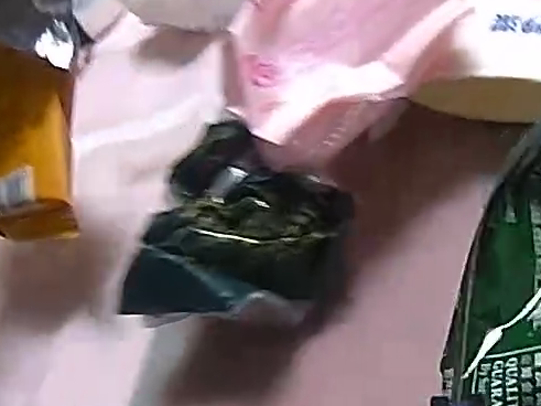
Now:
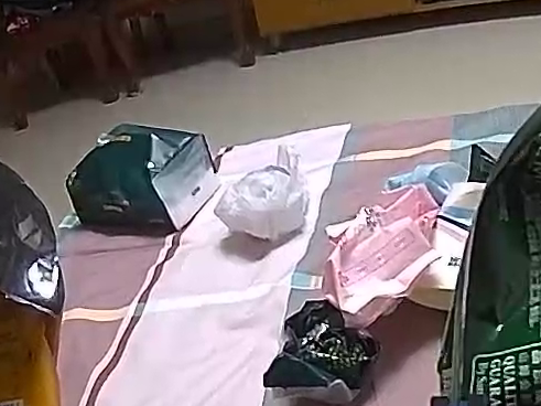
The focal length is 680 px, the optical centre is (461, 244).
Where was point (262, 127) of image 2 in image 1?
out of view
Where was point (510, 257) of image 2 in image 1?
moved
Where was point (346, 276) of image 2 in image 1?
[272, 65]
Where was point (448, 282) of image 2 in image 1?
[492, 73]
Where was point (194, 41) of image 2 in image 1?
out of view
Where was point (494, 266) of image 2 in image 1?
moved
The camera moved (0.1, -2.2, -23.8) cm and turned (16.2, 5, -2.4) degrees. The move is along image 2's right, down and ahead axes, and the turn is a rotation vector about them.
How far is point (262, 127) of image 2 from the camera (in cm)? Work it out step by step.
In image 1: out of view, so can't triangulate
Depth by eye ~ 202.4 cm
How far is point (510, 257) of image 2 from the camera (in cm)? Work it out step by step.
In image 1: it moved, so can't triangulate
Depth by eye ~ 14.8 cm
